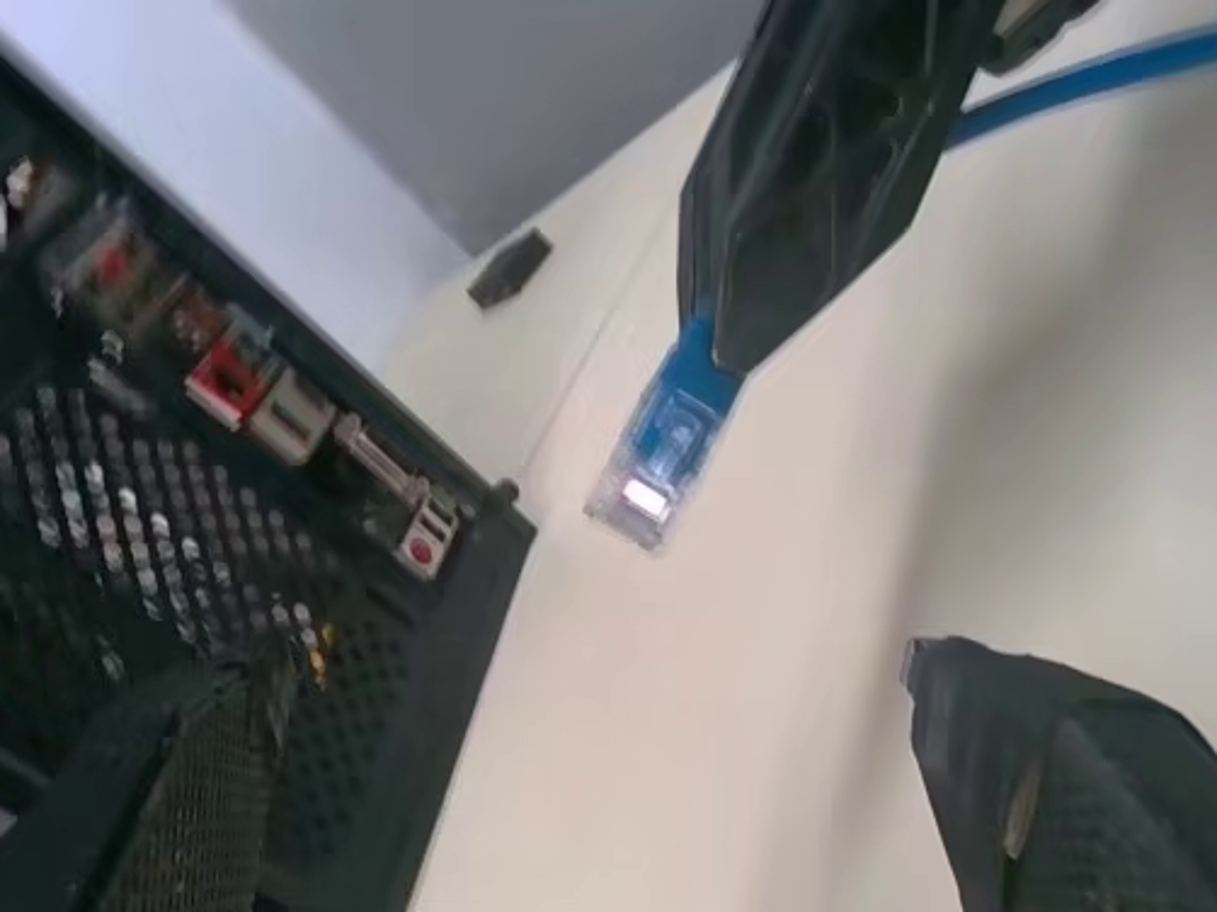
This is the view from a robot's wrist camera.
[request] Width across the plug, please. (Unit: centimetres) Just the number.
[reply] 1.1
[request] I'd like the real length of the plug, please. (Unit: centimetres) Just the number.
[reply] 2.6
